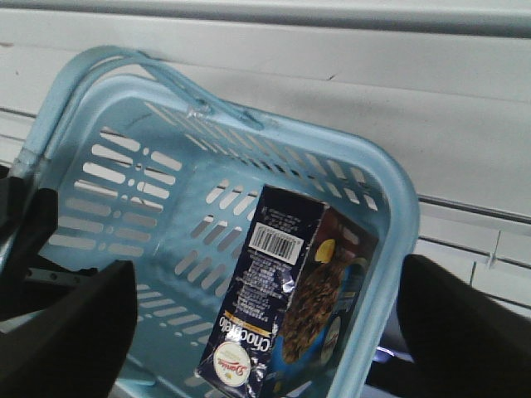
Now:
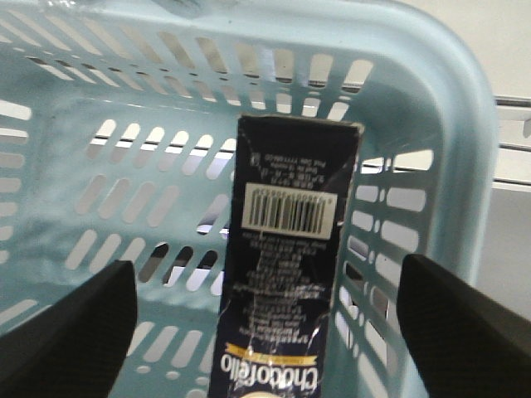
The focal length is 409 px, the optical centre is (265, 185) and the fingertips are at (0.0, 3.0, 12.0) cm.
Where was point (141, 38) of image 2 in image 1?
[238, 136]
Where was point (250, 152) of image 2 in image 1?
[263, 206]
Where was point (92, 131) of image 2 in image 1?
[213, 185]
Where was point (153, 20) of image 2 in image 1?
[240, 128]
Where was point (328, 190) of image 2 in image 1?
[298, 236]
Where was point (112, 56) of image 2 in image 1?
[228, 143]
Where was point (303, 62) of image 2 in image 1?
[323, 163]
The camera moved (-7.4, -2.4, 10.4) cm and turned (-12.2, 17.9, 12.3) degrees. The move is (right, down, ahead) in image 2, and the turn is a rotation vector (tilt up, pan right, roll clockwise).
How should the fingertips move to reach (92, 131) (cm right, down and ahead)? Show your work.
In image 1: (213, 185)
Lens distortion: small
With the camera's turn undone = (213, 185) rotated by (12.2, -17.9, -12.3) degrees = (62, 120)
Disparity in x = 62 - 92 = -30 px
Pixels from centre = 62 - 265 = -203 px
Depth = (focal length * move right - pixels from centre * move ahead) / disparity = (409 * (-7.4) - (-203) * 10.4) / (-30) = (-3026.6 - (-2111.2)) / (-30) = -915.4 / (-30) = 30.5 cm
Right of the camera = (x - centre x) * depth / focal length = (92 - 265) * 30.5 / 409 = -12.9 cm
Down from the camera = (y - centre y) * depth / focal length = (131 - 185) * 30.5 / 409 = -4.0 cm
From the fingertips = (right, down, depth) - fingertips = (-12.9, -4.0, 30.5) - (0.0, 3.0, 12.0) = (-12.9, -7.0, 18.5) cm
Between the fingers? no
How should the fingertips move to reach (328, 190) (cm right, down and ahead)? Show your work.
In image 1: (298, 236)
Lens distortion: small
With the camera's turn undone = (298, 236) rotated by (12.2, -17.9, -12.3) degrees = (170, 154)
Disparity in x = 170 - 328 = -158 px
Pixels from centre = 170 - 265 = -95 px
Depth = (focal length * move right - pixels from centre * move ahead) / disparity = (409 * (-7.4) - (-95) * 10.4) / (-158) = (-3026.6 - (-988)) / (-158) = -2038.6 / (-158) = 12.9 cm
Right of the camera = (x - centre x) * depth / focal length = (328 - 265) * 12.9 / 409 = 2.0 cm
Down from the camera = (y - centre y) * depth / focal length = (190 - 185) * 12.9 / 409 = 0.2 cm
From the fingertips = (right, down, depth) - fingertips = (2.0, 0.2, 12.9) - (0.0, 3.0, 12.0) = (2.0, -2.8, 0.9) cm
Between the fingers? no
